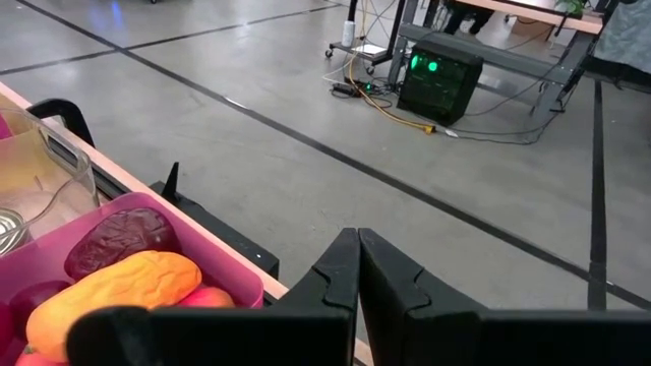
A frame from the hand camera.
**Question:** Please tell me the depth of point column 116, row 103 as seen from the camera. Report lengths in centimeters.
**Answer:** It's 224.4 cm away.

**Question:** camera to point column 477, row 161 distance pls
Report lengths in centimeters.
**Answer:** Estimated at 227.3 cm.

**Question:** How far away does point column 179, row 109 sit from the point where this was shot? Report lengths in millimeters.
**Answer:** It's roughly 2285 mm from the lens.

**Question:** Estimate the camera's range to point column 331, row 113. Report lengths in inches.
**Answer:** Close to 98.6 in.

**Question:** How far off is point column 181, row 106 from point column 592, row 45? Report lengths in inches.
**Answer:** roughly 111.4 in

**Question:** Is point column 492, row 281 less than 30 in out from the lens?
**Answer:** no

